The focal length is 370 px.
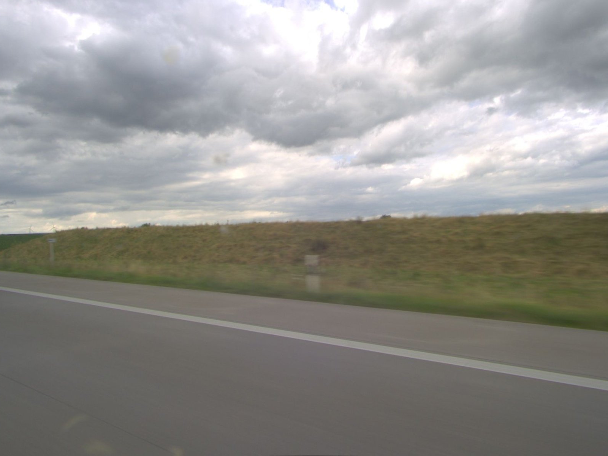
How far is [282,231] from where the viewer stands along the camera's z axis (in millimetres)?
37533

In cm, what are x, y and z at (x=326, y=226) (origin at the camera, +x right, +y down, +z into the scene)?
(218, -14, 3619)

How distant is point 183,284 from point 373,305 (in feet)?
21.3

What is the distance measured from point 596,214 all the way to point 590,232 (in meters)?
3.10

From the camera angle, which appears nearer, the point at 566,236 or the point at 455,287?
the point at 455,287

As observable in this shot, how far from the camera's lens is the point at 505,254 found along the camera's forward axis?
24.5 meters

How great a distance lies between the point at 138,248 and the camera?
42.3 m

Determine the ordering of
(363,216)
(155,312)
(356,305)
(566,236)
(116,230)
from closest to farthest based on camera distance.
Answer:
(155,312), (356,305), (566,236), (363,216), (116,230)

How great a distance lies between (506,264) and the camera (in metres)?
23.3

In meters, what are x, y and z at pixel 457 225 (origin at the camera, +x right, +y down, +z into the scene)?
(12.36, -0.18, 29.81)

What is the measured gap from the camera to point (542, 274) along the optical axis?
21.6 m

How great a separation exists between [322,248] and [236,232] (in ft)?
40.4

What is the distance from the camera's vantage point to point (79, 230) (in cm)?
5908

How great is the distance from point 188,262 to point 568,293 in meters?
26.6

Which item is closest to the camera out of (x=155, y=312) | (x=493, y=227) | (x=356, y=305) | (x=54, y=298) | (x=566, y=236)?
(x=155, y=312)

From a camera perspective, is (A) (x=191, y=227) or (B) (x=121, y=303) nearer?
(B) (x=121, y=303)

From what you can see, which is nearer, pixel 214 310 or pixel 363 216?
pixel 214 310

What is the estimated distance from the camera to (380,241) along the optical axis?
101 feet

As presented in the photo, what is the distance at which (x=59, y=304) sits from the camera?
8675 millimetres

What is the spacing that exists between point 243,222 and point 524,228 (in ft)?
93.2

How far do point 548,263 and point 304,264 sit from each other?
1676cm

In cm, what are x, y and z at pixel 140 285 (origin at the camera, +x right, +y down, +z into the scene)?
(-526, 180, 1210)

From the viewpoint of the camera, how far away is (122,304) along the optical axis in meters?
8.60
